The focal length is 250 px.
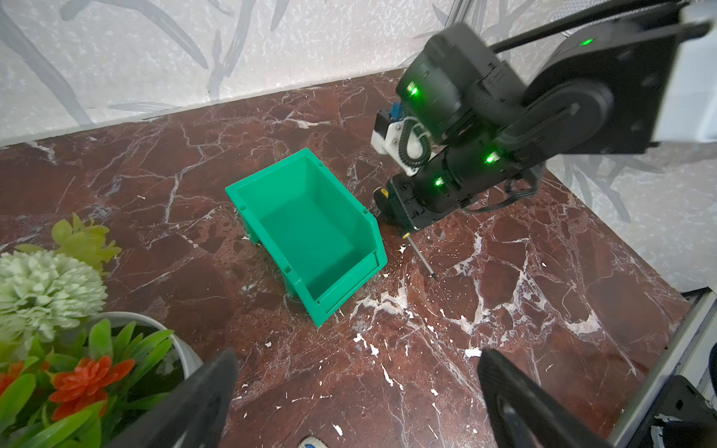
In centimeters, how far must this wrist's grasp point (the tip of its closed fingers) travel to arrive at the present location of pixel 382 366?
23.8

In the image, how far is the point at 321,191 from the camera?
1.198ft

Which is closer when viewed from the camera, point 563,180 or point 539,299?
point 539,299

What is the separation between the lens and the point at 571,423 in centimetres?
6.0

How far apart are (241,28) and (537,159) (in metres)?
0.506

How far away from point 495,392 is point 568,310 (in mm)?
411

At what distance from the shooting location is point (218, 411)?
8.4 cm

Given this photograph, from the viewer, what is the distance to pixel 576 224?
1.561ft

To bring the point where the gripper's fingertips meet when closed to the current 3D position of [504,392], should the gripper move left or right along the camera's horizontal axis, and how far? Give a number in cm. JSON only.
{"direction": "right", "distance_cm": 4.7}

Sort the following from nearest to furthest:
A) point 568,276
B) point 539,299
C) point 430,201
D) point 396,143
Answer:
point 430,201
point 396,143
point 539,299
point 568,276

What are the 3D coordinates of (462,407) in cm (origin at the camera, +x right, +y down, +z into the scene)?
(12.3, 20.4, 29.5)

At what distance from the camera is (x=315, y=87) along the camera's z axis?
1.780ft

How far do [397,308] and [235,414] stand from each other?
212mm

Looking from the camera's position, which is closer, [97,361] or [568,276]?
[97,361]

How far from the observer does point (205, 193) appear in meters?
0.376

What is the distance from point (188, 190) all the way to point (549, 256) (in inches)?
23.20

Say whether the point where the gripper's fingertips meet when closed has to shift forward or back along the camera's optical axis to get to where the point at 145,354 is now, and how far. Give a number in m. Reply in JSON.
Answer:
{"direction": "forward", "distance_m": 0.063}

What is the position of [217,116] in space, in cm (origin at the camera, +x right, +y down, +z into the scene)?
(-25.4, -18.0, 45.6)

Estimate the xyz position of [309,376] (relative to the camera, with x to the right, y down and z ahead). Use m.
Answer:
(-0.054, 0.163, 0.285)

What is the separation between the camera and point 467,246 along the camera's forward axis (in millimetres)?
409

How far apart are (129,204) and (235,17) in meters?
0.330

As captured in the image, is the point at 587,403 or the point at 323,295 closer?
the point at 323,295

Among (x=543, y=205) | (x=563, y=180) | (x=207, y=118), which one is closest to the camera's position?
(x=207, y=118)

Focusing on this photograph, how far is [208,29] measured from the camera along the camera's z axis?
41.9 cm

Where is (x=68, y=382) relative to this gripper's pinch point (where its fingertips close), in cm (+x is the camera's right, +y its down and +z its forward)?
(-14.6, 2.6, 3.3)

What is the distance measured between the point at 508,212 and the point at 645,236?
296 millimetres

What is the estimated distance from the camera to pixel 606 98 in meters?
0.140
